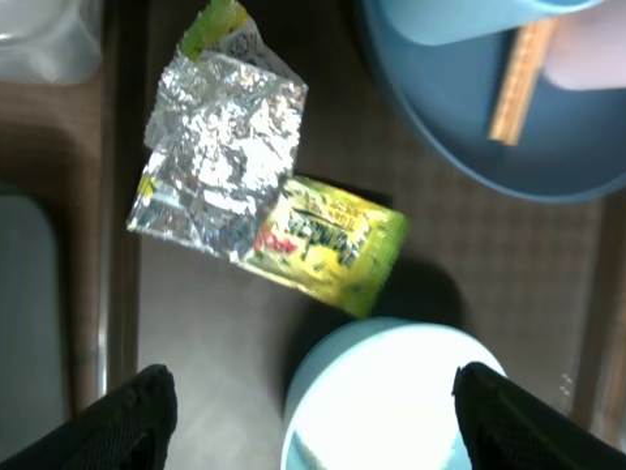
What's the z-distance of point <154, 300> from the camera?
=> 199 mm.
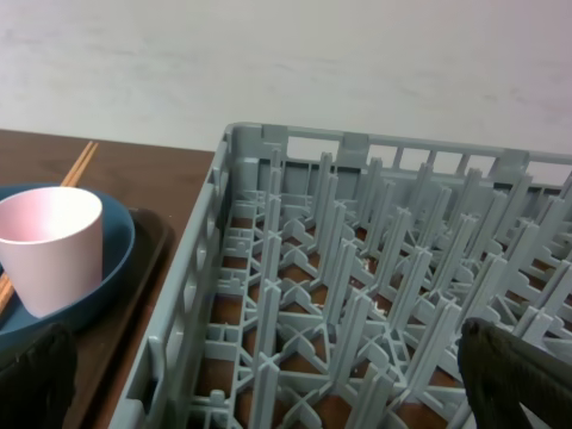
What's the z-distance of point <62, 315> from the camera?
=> 252 mm.
